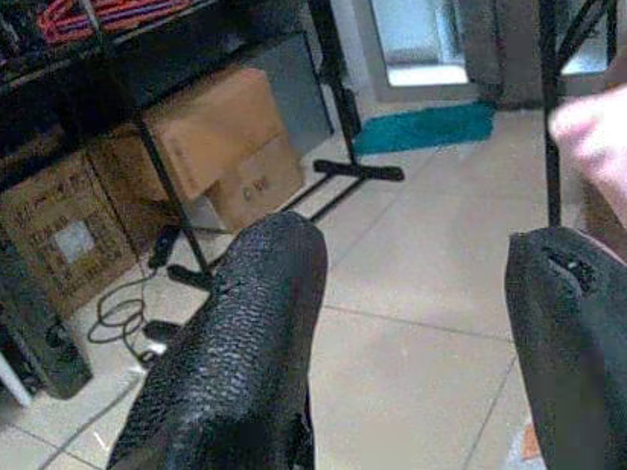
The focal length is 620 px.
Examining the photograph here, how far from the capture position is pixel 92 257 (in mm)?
1772

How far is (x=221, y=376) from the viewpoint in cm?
6.3

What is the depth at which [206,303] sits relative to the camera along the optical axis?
7.5cm

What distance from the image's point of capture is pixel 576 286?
0.238 ft

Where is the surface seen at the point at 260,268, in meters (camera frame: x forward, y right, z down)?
(0.074, -0.006, 0.004)

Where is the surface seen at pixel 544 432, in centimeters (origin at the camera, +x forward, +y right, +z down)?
(8.0, 3.1, 2.6)

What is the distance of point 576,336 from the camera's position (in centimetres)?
7.1

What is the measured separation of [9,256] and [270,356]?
1416mm

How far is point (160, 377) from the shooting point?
6.5 cm

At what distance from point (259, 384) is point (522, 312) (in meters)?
0.045

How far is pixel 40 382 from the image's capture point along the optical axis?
147.8 cm

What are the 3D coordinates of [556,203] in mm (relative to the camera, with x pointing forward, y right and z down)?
(1185, 484, -63)

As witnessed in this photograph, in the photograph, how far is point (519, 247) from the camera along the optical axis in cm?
9.4

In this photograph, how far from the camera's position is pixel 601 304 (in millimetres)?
68
